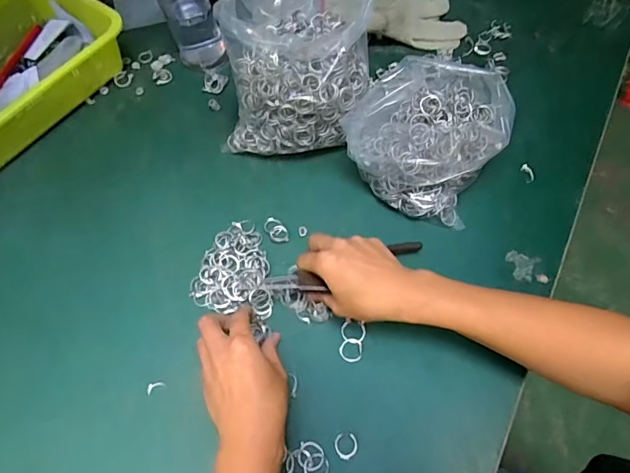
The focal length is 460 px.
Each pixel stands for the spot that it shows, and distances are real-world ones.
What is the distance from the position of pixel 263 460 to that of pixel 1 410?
0.28m

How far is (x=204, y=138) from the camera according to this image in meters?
0.58

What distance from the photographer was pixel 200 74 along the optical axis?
626 mm

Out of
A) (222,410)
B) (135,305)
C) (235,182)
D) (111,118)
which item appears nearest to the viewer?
(222,410)

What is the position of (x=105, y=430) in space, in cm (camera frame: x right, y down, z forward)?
(-19.1, 17.7, 43.9)

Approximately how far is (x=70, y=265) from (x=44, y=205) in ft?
0.29

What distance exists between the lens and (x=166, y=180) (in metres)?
0.55

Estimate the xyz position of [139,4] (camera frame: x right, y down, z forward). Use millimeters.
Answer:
(-257, -342, 701)

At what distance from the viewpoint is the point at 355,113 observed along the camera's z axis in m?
0.49

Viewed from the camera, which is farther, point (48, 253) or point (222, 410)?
point (48, 253)

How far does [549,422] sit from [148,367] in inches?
38.28

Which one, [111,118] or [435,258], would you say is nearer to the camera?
[435,258]

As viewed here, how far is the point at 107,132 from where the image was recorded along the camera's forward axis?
595 millimetres

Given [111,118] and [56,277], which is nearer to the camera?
[56,277]

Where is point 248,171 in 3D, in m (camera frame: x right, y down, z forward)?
(-0.077, -0.076, 0.548)

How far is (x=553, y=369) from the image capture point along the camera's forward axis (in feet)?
1.12

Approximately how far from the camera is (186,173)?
55.3 centimetres

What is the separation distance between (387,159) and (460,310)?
7.11 inches

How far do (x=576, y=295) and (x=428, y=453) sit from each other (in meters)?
1.15

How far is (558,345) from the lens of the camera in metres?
0.33

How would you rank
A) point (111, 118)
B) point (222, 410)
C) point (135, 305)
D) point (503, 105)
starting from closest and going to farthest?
point (222, 410) < point (503, 105) < point (135, 305) < point (111, 118)

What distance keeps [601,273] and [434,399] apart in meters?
1.17

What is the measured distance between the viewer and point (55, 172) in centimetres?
57.3
